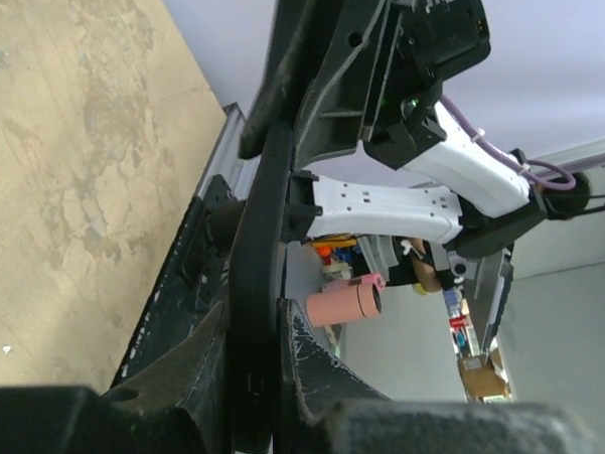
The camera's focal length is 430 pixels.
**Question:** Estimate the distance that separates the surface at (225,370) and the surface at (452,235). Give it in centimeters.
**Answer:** 51.7 cm

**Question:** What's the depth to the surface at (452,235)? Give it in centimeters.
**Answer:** 55.7 cm

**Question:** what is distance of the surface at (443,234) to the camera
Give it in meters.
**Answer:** 0.556 m

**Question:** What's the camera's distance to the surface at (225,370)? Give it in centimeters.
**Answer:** 8.3 cm

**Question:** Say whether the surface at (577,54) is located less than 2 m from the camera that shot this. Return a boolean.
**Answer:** True

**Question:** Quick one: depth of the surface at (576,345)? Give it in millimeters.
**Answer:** 3022 mm

